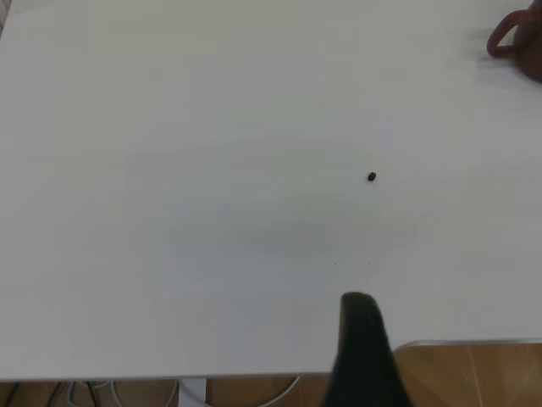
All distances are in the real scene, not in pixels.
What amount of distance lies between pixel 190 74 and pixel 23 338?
1.058 feet

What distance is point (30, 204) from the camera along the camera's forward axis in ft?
1.72

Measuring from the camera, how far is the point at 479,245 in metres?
0.49

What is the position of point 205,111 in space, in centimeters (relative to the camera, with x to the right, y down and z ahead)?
(-7.8, -10.7, 56.8)

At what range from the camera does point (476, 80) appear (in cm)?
57.6

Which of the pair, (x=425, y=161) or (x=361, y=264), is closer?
(x=361, y=264)

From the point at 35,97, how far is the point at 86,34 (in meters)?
0.10

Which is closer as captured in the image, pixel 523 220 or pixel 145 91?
pixel 523 220

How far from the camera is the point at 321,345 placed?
101mm

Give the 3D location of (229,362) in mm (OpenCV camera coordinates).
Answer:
(-42, 134, 455)

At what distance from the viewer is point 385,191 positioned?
0.52 meters

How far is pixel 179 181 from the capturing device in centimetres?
53.2

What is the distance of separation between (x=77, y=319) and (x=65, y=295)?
27 millimetres

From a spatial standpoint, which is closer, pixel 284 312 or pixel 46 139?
pixel 284 312

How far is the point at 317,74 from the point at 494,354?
69.0 centimetres

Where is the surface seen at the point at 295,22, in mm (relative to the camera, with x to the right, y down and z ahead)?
(23, -222, 618)

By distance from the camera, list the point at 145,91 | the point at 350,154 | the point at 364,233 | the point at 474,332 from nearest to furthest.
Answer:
1. the point at 474,332
2. the point at 364,233
3. the point at 350,154
4. the point at 145,91

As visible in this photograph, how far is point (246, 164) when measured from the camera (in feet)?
1.77

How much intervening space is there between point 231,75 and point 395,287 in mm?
296

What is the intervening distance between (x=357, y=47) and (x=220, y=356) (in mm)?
375

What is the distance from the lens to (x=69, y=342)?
1.530 feet

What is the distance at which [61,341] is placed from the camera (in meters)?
0.47

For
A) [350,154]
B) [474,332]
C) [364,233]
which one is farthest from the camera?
[350,154]
